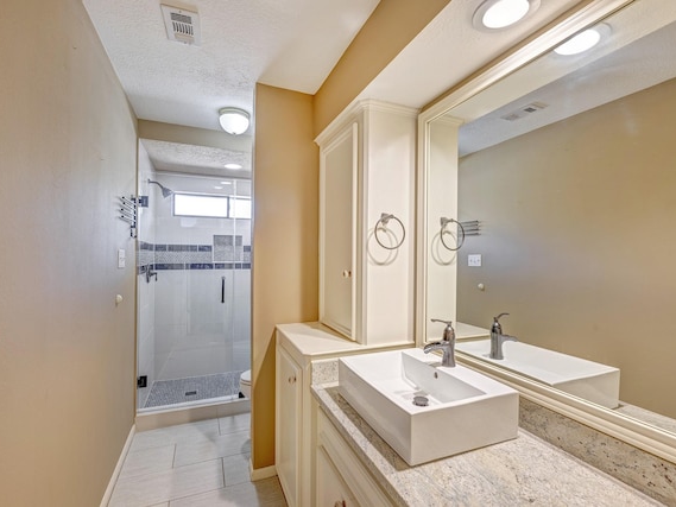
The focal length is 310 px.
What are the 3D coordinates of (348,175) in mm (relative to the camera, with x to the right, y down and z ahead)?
(62, -449, 1800)

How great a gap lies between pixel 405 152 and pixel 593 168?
34.5 inches

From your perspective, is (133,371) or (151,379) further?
(151,379)

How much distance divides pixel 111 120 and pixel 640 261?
2.56m

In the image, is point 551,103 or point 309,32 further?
point 309,32

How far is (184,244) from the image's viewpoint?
364cm

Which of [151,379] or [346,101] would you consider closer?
[346,101]

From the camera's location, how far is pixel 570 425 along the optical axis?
0.94 meters

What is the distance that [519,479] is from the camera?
0.81m

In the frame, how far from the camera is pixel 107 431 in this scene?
1.86 metres

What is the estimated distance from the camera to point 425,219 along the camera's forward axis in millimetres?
1645

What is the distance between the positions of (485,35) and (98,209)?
192 cm

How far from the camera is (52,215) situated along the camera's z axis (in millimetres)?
1163

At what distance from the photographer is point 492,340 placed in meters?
1.31

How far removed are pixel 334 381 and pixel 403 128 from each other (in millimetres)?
1345

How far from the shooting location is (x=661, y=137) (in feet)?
2.74

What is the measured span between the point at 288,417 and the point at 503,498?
4.15 ft

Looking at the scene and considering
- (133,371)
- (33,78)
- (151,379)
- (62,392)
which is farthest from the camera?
(151,379)

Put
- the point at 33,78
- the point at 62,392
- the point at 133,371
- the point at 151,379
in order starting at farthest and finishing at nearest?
the point at 151,379 → the point at 133,371 → the point at 62,392 → the point at 33,78

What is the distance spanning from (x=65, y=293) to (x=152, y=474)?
150cm

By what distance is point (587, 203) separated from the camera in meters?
1.01

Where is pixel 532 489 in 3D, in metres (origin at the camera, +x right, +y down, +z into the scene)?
(0.48, 0.58, 0.77)

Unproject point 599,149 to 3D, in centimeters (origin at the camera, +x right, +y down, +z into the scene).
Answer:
(81, -33, 98)
